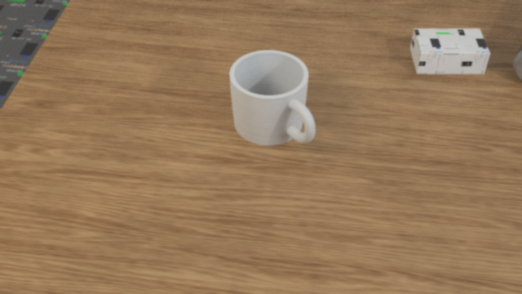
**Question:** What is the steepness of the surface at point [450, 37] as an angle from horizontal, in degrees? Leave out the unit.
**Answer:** 0

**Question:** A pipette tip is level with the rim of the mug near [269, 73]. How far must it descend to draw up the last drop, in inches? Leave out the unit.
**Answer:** 2.3

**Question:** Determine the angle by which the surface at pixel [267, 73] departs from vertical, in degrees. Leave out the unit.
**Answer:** 2

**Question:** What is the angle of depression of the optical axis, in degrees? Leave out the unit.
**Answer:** 44

